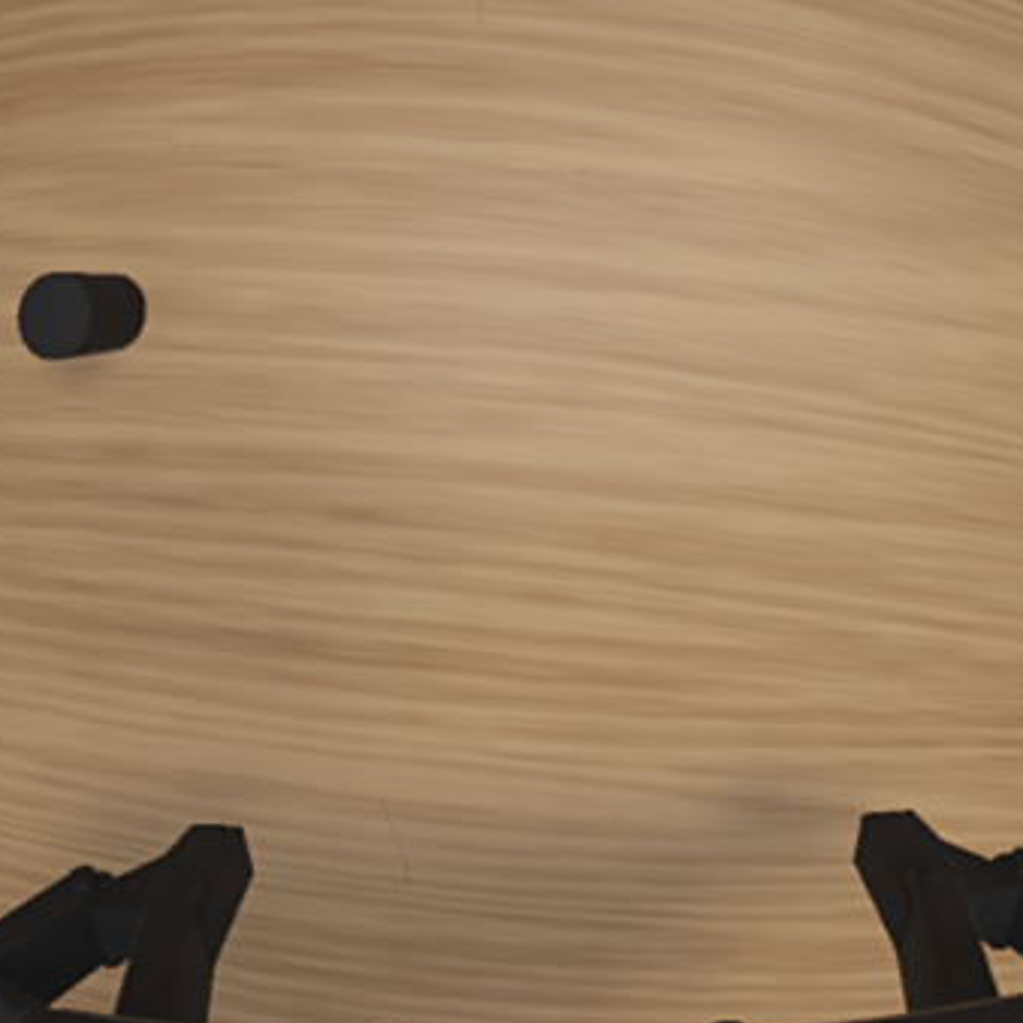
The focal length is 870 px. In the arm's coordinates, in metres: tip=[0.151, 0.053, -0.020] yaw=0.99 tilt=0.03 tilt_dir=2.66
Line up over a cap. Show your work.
Cap: at (79, 315)
Going straight down, the gripper lands at: (551, 730)
Offset right in the image ≈ -0.077 m
Offset up in the image ≈ 0.087 m
Image right, in the arm's axes = (cos(yaw), sin(yaw)) = (cos(0.99), sin(0.99)) = (0.549, 0.836)
Image up, in the arm's axes = (-sin(yaw), cos(yaw)) = (-0.836, 0.549)
Move = offset right × image right + offset up × image up = -0.077 × (0.549, 0.836) + 0.087 × (-0.836, 0.549) = (-0.115, -0.017) m
Target = tip + move = (0.151, 0.053) + (-0.115, -0.017) = (0.036, 0.036) m
Length of the move = √((-0.115)² + (-0.017)²) = 0.116 m
Lined up before the move (within 0.02 m)? 0.116 ≥ 0.02, so no
